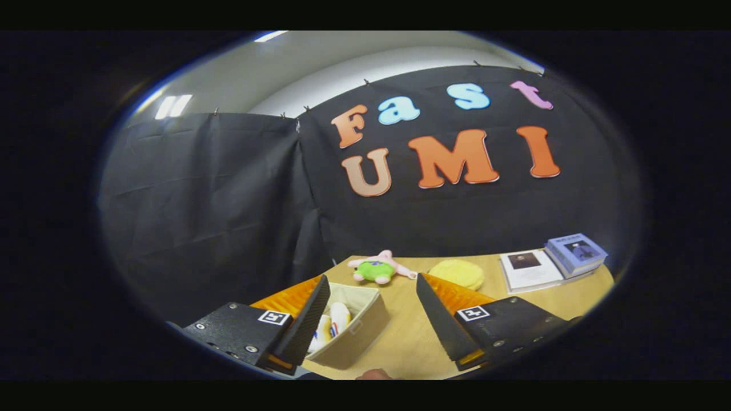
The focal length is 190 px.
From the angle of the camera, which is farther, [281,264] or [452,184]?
[281,264]

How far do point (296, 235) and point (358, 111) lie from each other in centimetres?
87.0

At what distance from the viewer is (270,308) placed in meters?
0.08

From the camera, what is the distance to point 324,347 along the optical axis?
0.582 feet

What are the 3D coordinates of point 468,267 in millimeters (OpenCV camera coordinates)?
(242, 155, 403)

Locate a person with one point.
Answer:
(374, 374)

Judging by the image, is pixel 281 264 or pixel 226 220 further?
pixel 281 264

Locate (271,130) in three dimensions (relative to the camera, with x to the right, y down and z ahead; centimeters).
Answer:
(-55.6, -53.2, 84.7)

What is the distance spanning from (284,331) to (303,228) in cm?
110.2

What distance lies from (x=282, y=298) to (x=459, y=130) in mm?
808

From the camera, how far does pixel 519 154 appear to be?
1.737 ft

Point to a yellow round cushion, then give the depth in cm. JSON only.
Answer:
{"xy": [457, 273], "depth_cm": 39.2}

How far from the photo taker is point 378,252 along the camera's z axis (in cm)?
99.1

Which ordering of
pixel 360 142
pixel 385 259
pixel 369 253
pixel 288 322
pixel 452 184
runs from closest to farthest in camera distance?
pixel 288 322
pixel 385 259
pixel 452 184
pixel 360 142
pixel 369 253

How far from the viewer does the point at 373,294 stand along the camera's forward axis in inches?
11.56

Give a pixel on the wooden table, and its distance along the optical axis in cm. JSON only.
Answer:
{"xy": [411, 342], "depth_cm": 28.2}

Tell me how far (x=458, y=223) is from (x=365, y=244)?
51.2 centimetres

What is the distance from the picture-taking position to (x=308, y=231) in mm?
1093

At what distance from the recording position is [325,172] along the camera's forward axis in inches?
40.03

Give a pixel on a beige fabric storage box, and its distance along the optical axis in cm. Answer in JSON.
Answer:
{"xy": [365, 327], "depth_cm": 26.6}

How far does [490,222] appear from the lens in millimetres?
658
